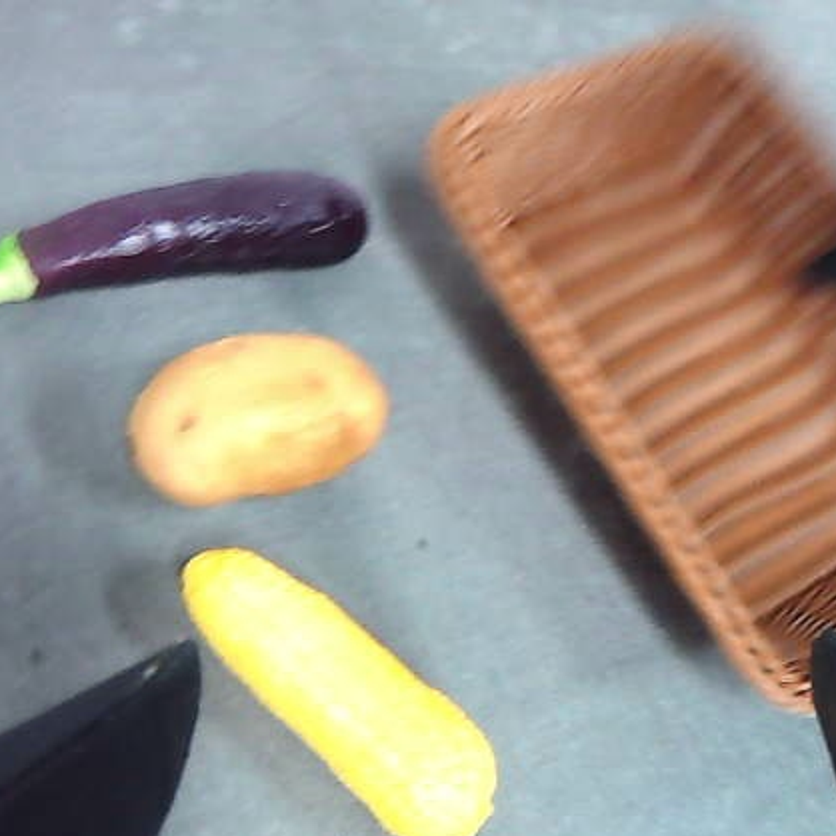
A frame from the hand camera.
Prompt: Which way does the bumpy yellow corn @ (395, 739) slide in the picture if it's pulled toward the orange-brown potato @ (257, 415), left or right?
A: left B: right
Response: A

Prompt: If the bumpy yellow corn @ (395, 739) were stacked directly on top of the purple eggplant @ (247, 221), which way would the bumpy yellow corn @ (395, 739) have to shift sideways in the image: right or left?
A: left B: right
Response: A

Prompt: A vertical line starts at the photo's centre and slides sideways. To cross the orange-brown potato @ (257, 415) before reaching a side edge, which way should it slide, left or right?
A: right B: left
Response: B

Prompt: With sorted(objs, key=lambda o: o.x), would the purple eggplant @ (247, 221) appear before or after a detection at the image's centre column?
A: before B: after
Response: A

